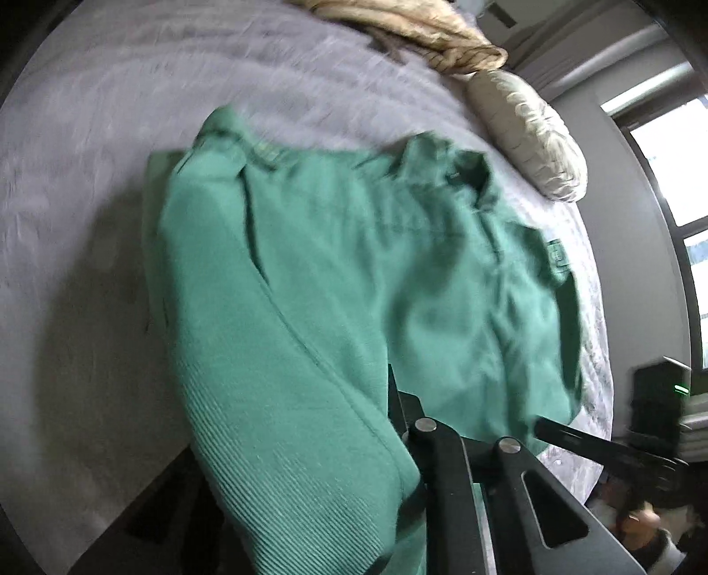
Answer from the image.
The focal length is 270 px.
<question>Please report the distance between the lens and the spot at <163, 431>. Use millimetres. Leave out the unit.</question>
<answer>108</answer>
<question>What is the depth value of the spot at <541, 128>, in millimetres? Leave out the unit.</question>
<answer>341</answer>
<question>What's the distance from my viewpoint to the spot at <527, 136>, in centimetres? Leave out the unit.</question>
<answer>35.2</answer>
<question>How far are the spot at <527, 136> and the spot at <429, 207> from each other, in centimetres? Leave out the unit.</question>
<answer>35.5</answer>
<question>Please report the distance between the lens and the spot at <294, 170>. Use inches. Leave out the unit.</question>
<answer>6.9</answer>
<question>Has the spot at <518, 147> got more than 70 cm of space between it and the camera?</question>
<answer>nope</answer>
